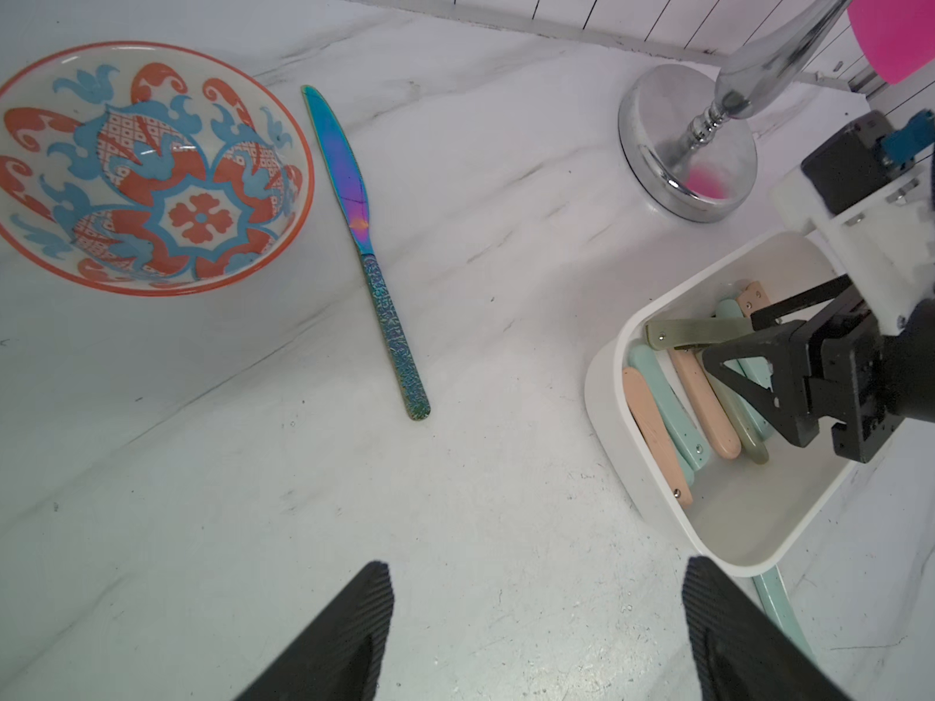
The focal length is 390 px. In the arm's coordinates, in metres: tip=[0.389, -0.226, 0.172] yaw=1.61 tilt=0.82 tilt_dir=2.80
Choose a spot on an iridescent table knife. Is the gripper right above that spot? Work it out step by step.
Iridescent table knife: pixel (341, 164)
Where the gripper would land: (428, 515)
Error right in the picture: about -0.069 m
Error up in the picture: about 0.207 m
Picture right, in the arm's axes = (cos(yaw), sin(yaw)) = (cos(1.61), sin(1.61)) = (-0.039, 0.999)
Picture up, in the arm's axes = (-sin(yaw), cos(yaw)) = (-0.999, -0.039)
Move = error right * picture right + error up * picture up = -0.069 * (-0.039, 0.999) + 0.207 * (-0.999, -0.039) = (-0.204, -0.077) m
Goal = tip + move = (0.389, -0.226) + (-0.204, -0.077) = (0.185, -0.303) m
Distance to move = sqrt((-0.204)^2 + (-0.077)^2) = 0.218 m
Lined up (within 0.02 m)? 0.218 >= 0.02, so no
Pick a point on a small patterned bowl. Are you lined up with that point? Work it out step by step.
Small patterned bowl: pixel (142, 169)
Where the gripper would land: (428, 515)
Error right in the picture: about -0.162 m
Error up in the picture: about 0.170 m
Picture right, in the arm's axes = (cos(yaw), sin(yaw)) = (cos(1.61), sin(1.61)) = (-0.039, 0.999)
Picture up, in the arm's axes = (-sin(yaw), cos(yaw)) = (-0.999, -0.039)
Move = error right * picture right + error up * picture up = -0.162 * (-0.039, 0.999) + 0.170 * (-0.999, -0.039) = (-0.164, -0.168) m
Goal = tip + move = (0.389, -0.226) + (-0.164, -0.168) = (0.225, -0.394) m
Distance to move = sqrt((-0.164)^2 + (-0.168)^2) = 0.235 m
Lined up (within 0.02 m)? 0.235 >= 0.02, so no
